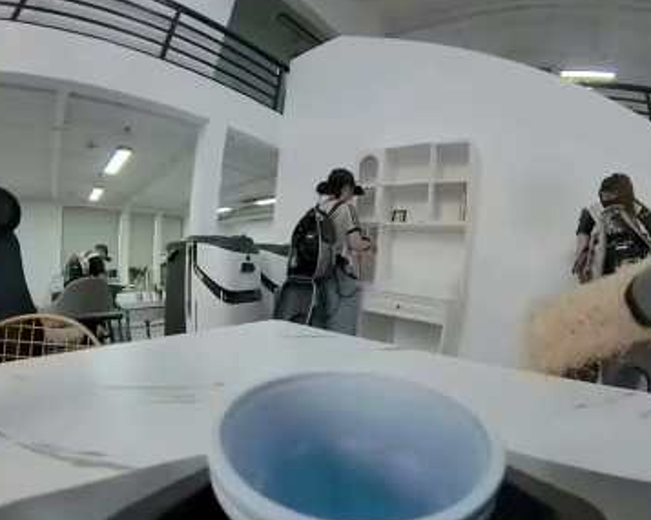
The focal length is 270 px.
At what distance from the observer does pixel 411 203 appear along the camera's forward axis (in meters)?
2.255

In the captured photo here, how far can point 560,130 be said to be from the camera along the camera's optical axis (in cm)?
156.4

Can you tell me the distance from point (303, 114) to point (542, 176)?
8.454 feet

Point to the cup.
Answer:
[356,468]

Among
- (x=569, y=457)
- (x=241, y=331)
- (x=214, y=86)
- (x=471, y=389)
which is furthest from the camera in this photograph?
(x=214, y=86)

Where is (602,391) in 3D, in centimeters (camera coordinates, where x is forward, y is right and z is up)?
(22.2, 35.4, -15.0)

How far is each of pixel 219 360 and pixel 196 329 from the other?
1.780m

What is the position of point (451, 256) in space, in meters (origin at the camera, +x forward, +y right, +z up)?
(1.974, 0.947, 0.051)

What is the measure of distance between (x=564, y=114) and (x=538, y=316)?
2.461 metres

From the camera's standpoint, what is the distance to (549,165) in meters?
1.605

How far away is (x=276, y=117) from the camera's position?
10.930 ft

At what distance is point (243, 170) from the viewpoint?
4604 mm

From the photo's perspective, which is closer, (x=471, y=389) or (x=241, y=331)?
(x=471, y=389)

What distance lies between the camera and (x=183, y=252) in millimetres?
1969

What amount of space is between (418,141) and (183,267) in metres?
2.120

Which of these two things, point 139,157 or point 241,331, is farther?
point 139,157

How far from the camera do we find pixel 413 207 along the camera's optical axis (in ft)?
7.366

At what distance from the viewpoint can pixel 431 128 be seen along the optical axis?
86.12 inches
